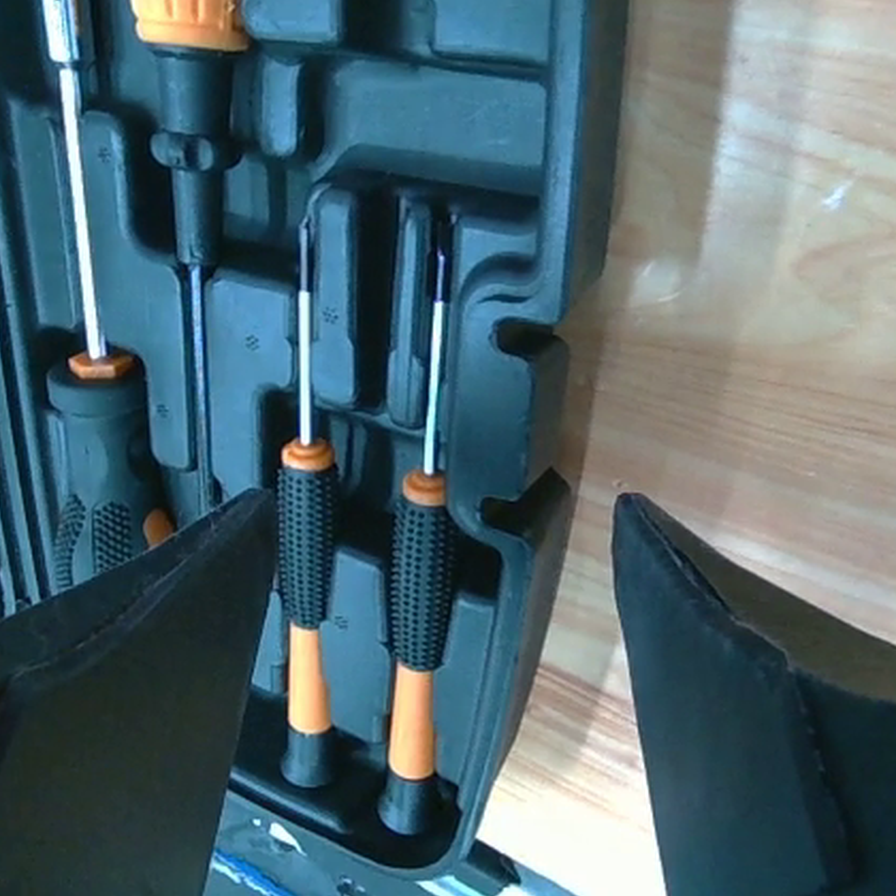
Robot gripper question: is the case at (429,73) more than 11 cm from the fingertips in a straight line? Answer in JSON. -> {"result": false}
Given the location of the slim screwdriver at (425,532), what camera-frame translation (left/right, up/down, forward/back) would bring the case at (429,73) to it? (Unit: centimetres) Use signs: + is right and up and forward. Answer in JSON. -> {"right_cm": -0.2, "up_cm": -8.4, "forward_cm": 1.3}
